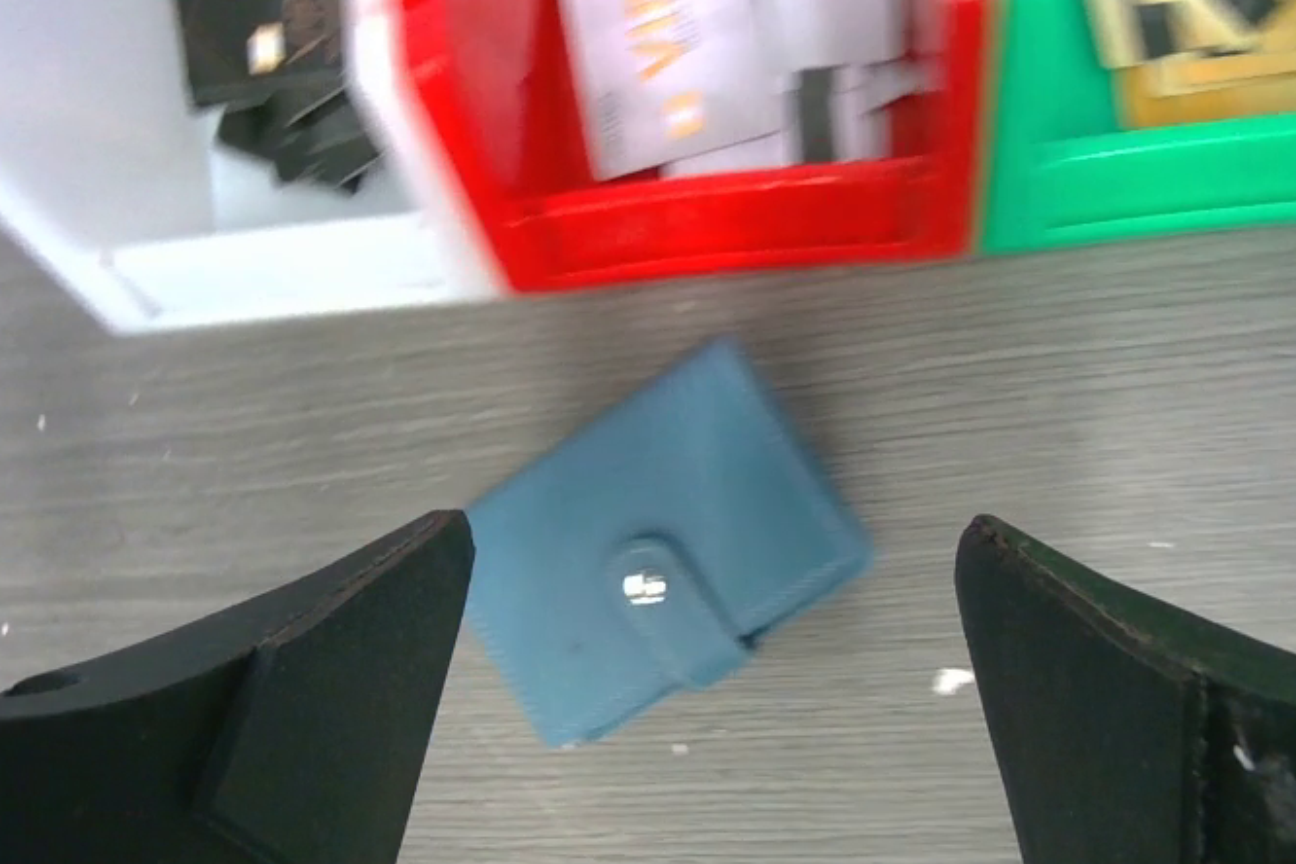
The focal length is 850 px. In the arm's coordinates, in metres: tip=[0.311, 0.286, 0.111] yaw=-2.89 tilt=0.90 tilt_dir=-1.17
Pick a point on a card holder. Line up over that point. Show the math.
Card holder: at (668, 538)
Going straight down, the gripper lands at: (763, 505)
Offset right in the image ≈ -0.026 m
Offset up in the image ≈ -0.009 m
Image right, in the arm's axes = (cos(yaw), sin(yaw)) = (cos(-2.89), sin(-2.89)) = (-0.969, -0.249)
Image up, in the arm's axes = (-sin(yaw), cos(yaw)) = (0.249, -0.969)
Move = offset right × image right + offset up × image up = -0.026 × (-0.969, -0.249) + (-0.009) × (0.249, -0.969) = (0.023, 0.015) m
Target = tip + move = (0.311, 0.286) + (0.023, 0.015) = (0.334, 0.301) m
Length of the move = √(0.023² + 0.015²) = 0.027 m
Lined up before the move (within 0.02 m)? 0.027 ≥ 0.02, so no
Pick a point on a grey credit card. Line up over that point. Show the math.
Grey credit card: at (680, 100)
Going straight down, the gripper lands at: (763, 505)
Offset right in the image ≈ -0.023 m
Offset up in the image ≈ 0.110 m
Image right, in the arm's axes = (cos(yaw), sin(yaw)) = (cos(-2.89), sin(-2.89)) = (-0.969, -0.249)
Image up, in the arm's axes = (-sin(yaw), cos(yaw)) = (0.249, -0.969)
Move = offset right × image right + offset up × image up = -0.023 × (-0.969, -0.249) + 0.110 × (0.249, -0.969) = (0.050, -0.101) m
Target = tip + move = (0.311, 0.286) + (0.050, -0.101) = (0.361, 0.185) m
Length of the move = √(0.050² + (-0.101)²) = 0.113 m
Lined up before the move (within 0.02 m)? 0.113 ≥ 0.02, so no
